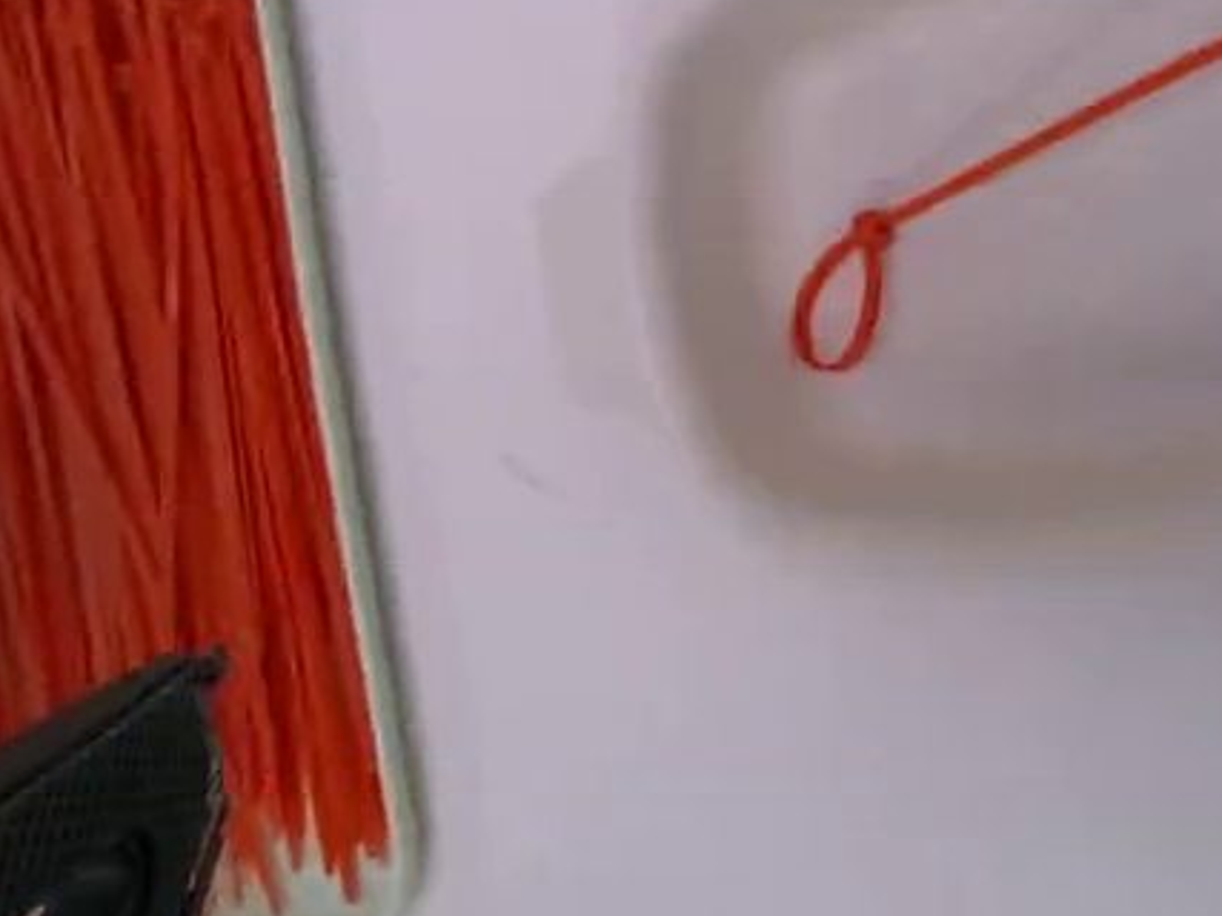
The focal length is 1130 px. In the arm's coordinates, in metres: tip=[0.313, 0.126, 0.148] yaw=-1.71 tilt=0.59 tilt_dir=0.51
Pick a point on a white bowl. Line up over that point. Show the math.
White bowl: at (696, 133)
Where the gripper would land: (1056, 451)
Offset right in the image ≈ -0.090 m
Offset up in the image ≈ 0.081 m
Image right, in the arm's axes = (cos(yaw), sin(yaw)) = (cos(-1.71), sin(-1.71)) = (-0.139, -0.990)
Image up, in the arm's axes = (-sin(yaw), cos(yaw)) = (0.990, -0.139)
Move = offset right * image right + offset up * image up = -0.090 * (-0.139, -0.990) + 0.081 * (0.990, -0.139) = (0.093, 0.078) m
New position = tip + move = (0.313, 0.126) + (0.093, 0.078) = (0.406, 0.204) m
Length of the move = sqrt(0.093^2 + 0.078^2) = 0.121 m
Lined up before the move (within 0.02 m)? 0.121 >= 0.02, so no
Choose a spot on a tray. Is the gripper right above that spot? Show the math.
Tray: at (344, 465)
Where the gripper would land: (1056, 451)
Offset right in the image ≈ -0.204 m
Offset up in the image ≈ -0.009 m
Image right, in the arm's axes = (cos(yaw), sin(yaw)) = (cos(-1.71), sin(-1.71)) = (-0.139, -0.990)
Image up, in the arm's axes = (-sin(yaw), cos(yaw)) = (0.990, -0.139)
Move = offset right * image right + offset up * image up = -0.204 * (-0.139, -0.990) + (-0.009) * (0.990, -0.139) = (0.019, 0.203) m
New position = tip + move = (0.313, 0.126) + (0.019, 0.203) = (0.332, 0.329) m
Length of the move = sqrt(0.019^2 + 0.203^2) = 0.204 m
Lined up (within 0.02 m)? 0.204 >= 0.02, so no
